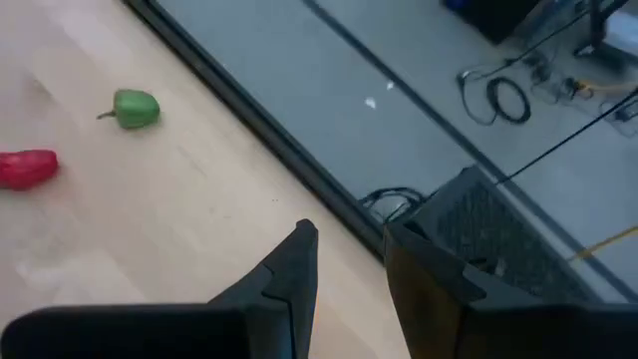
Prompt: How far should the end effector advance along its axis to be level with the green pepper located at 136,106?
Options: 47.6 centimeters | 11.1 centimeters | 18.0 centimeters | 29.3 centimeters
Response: 18.0 centimeters

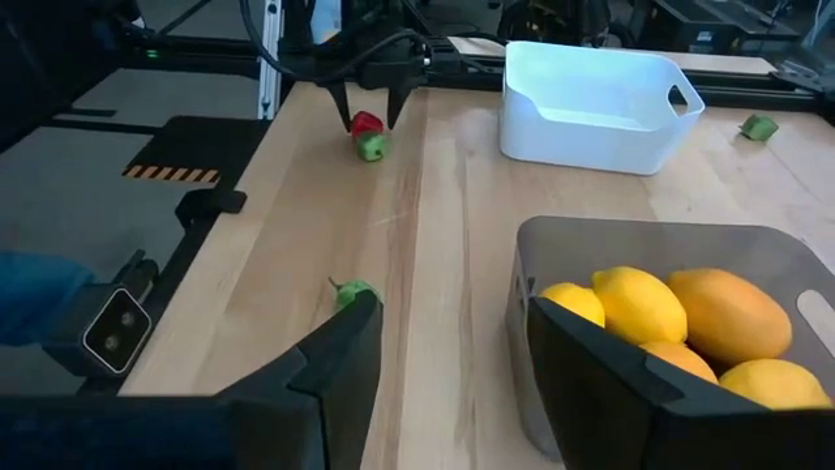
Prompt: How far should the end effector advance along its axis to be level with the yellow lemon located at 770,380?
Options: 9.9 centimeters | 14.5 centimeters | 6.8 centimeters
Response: 9.9 centimeters

